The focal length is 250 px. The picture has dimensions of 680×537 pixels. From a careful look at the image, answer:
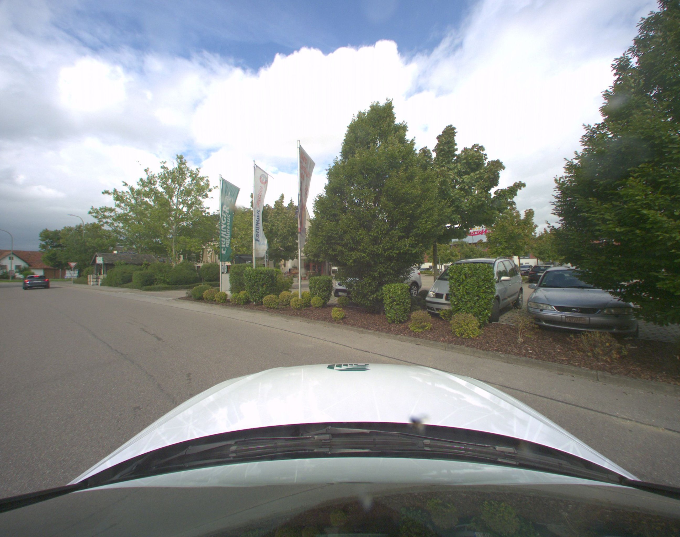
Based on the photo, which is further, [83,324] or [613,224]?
[83,324]

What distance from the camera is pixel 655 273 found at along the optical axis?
139 inches

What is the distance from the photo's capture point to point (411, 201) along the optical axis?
614 cm

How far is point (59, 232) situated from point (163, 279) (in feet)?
153

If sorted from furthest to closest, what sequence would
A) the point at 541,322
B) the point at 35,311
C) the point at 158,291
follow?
the point at 158,291, the point at 35,311, the point at 541,322

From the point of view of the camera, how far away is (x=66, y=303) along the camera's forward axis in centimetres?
1410

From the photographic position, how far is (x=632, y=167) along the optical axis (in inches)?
117

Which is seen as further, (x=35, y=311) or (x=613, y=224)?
(x=35, y=311)

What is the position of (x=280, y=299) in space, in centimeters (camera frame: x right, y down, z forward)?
(-259, 127, 1018)

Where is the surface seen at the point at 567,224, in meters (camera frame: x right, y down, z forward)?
(3.87, -0.74, 4.41)

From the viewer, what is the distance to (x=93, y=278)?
101ft

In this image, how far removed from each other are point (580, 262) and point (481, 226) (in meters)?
5.66

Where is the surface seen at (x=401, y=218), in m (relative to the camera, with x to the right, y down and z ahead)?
(1.43, -1.22, 6.42)

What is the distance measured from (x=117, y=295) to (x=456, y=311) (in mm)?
22875

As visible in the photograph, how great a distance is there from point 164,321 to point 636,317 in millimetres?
11017

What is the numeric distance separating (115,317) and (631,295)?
14238 millimetres

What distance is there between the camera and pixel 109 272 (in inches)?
1016

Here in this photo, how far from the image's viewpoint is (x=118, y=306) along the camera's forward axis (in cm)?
1244

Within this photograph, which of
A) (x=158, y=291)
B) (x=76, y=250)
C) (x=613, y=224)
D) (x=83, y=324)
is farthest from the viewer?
(x=76, y=250)

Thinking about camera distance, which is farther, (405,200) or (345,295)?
(345,295)

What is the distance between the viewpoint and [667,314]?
125 inches

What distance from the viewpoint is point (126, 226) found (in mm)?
34979

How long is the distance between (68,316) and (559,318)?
15525 mm
